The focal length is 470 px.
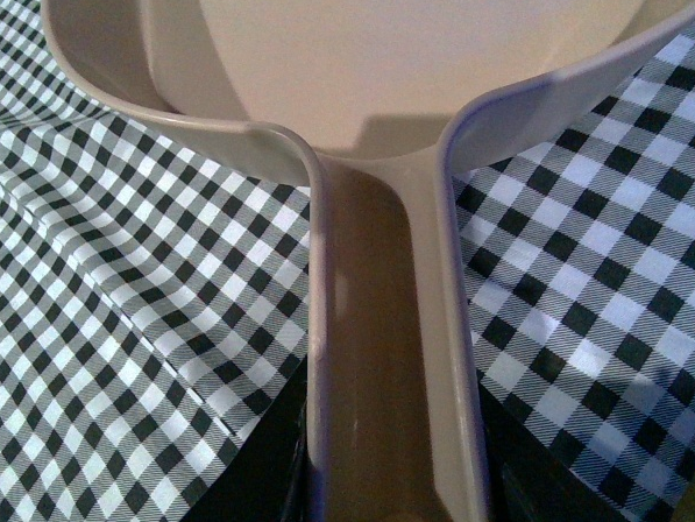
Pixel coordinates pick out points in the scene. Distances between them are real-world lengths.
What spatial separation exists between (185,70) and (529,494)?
191mm

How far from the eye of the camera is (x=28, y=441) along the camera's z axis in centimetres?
23.0

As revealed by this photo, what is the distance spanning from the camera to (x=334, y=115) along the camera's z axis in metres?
0.174

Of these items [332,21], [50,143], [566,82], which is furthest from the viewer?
[50,143]

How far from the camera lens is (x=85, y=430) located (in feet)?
0.713

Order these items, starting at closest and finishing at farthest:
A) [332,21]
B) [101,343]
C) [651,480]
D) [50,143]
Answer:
[651,480]
[332,21]
[101,343]
[50,143]

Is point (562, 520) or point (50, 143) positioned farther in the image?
point (50, 143)

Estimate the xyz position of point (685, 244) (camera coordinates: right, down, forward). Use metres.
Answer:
(0.120, -0.006, 0.166)

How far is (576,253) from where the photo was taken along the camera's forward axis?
178mm

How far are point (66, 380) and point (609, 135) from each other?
27.6cm

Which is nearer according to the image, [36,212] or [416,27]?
[416,27]

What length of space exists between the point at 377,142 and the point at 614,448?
0.133 meters

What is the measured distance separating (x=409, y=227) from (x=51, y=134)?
11.22 inches

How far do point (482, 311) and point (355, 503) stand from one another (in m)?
0.118

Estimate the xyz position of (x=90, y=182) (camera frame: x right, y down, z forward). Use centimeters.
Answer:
(-15.3, -4.7, 27.4)

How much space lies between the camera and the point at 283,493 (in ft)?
0.210

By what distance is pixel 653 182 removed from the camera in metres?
0.177

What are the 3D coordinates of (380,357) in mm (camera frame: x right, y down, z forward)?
(6, 19, 91)

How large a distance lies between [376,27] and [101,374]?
0.203m

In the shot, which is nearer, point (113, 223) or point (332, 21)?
point (332, 21)

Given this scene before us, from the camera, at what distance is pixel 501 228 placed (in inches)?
7.51

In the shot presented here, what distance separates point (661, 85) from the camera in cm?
18.8

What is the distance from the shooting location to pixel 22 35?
34.8 centimetres
